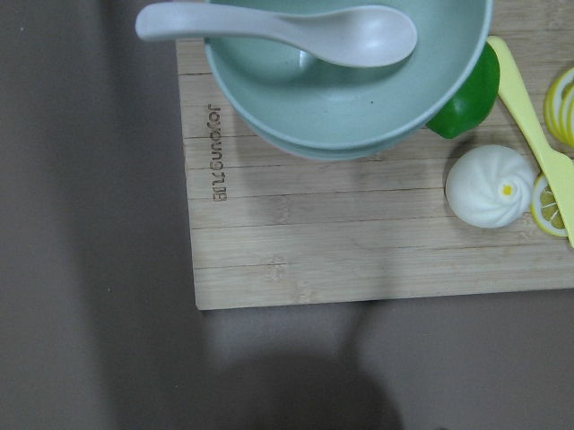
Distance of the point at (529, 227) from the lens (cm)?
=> 32.6cm.
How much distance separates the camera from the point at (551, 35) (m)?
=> 0.308m.
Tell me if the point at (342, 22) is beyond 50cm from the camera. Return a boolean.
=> False
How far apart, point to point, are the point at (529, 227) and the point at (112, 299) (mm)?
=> 334mm.
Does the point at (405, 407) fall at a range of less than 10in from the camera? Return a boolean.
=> False
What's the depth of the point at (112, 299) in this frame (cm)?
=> 32.9cm.
